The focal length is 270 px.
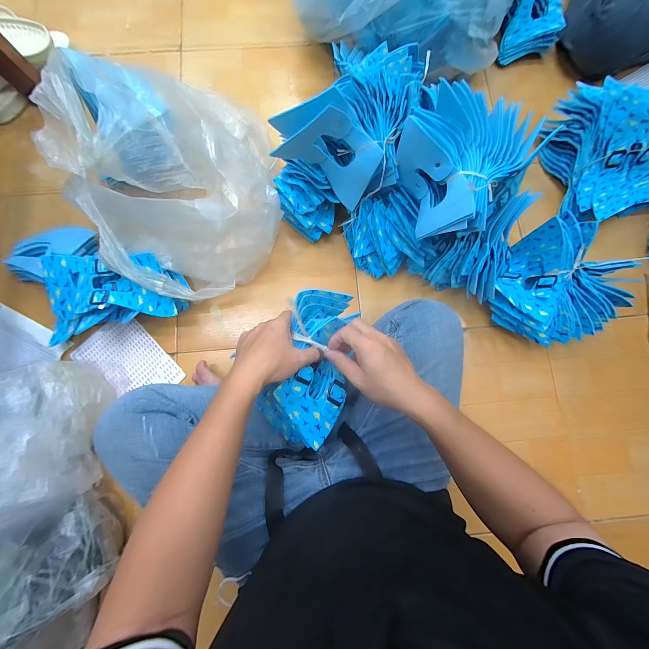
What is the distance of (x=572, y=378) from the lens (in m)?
0.587

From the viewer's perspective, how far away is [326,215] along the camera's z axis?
0.590m

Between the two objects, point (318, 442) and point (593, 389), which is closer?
point (318, 442)

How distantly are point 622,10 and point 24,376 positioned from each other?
1.441 m

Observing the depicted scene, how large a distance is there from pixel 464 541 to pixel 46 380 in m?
0.681

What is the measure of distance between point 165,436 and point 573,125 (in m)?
1.010

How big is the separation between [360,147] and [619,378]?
708 mm

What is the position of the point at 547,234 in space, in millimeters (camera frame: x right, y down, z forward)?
(409, -164, 502)

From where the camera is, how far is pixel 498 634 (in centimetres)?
16.1

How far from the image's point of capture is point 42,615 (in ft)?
1.263

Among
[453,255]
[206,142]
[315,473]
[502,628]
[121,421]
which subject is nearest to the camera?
[502,628]

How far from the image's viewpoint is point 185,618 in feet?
0.752

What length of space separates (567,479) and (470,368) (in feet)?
0.911

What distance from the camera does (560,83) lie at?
71.0cm

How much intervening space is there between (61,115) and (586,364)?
1135mm

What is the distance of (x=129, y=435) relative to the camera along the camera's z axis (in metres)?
0.341

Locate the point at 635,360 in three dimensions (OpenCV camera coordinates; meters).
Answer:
(0.664, 0.076, 0.586)

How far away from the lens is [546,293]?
49.9cm

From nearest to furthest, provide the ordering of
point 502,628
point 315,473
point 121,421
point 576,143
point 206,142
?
point 502,628, point 121,421, point 315,473, point 206,142, point 576,143

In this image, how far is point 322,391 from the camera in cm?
39.0

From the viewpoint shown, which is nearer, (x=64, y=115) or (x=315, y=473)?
(x=315, y=473)

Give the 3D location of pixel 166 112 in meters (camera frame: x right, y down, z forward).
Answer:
(-0.309, -0.415, 0.537)

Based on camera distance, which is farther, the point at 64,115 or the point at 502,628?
the point at 64,115
